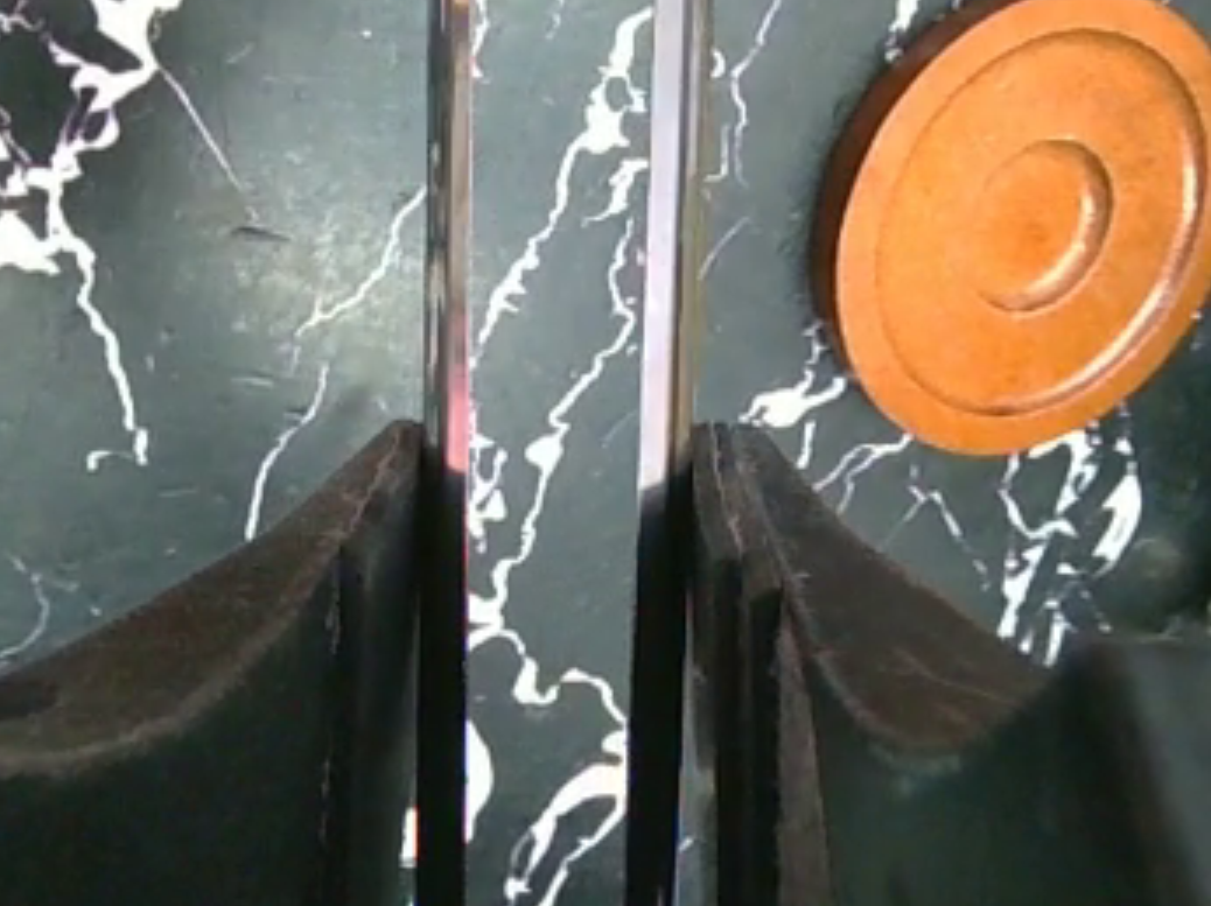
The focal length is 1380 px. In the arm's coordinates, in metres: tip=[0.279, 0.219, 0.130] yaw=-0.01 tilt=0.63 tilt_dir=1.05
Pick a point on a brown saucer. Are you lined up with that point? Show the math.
Brown saucer: at (1030, 183)
Going straight down, the gripper lands at: (363, 180)
Offset right in the image ≈ 0.148 m
Offset up in the image ≈ -0.014 m
Image right, in the arm's axes = (cos(yaw), sin(yaw)) = (cos(-0.01), sin(-0.01)) = (1.000, -0.010)
Image up, in the arm's axes = (-sin(yaw), cos(yaw)) = (0.010, 1.000)
Move = offset right * image right + offset up * image up = 0.148 * (1.000, -0.010) + (-0.014) * (0.010, 1.000) = (0.148, -0.015) m
Target = tip + move = (0.279, 0.219) + (0.148, -0.015) = (0.427, 0.204) m
Distance to move = sqrt(0.148^2 + (-0.015)^2) = 0.149 m
Lined up (within 0.02 m)? 0.149 >= 0.02, so no
